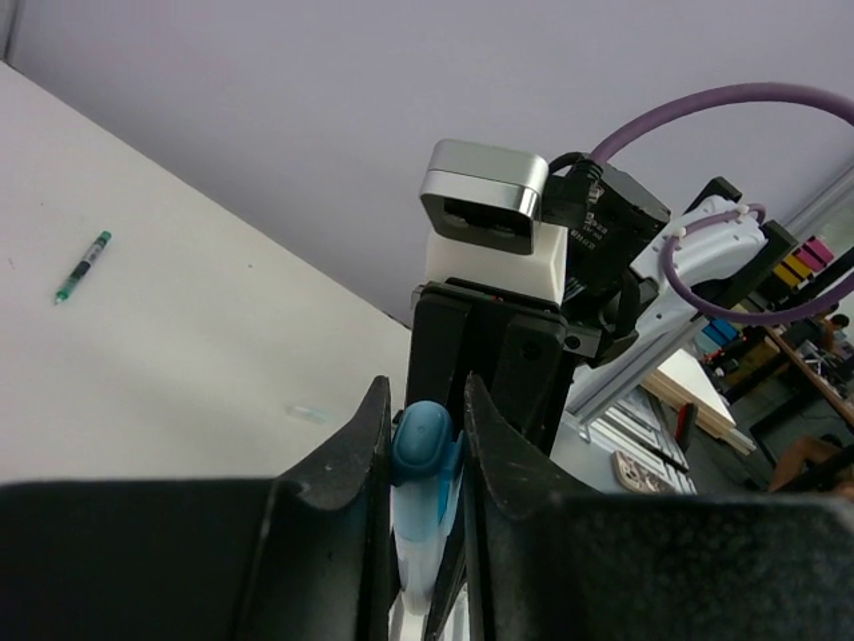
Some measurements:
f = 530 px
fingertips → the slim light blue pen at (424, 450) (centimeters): 2.1
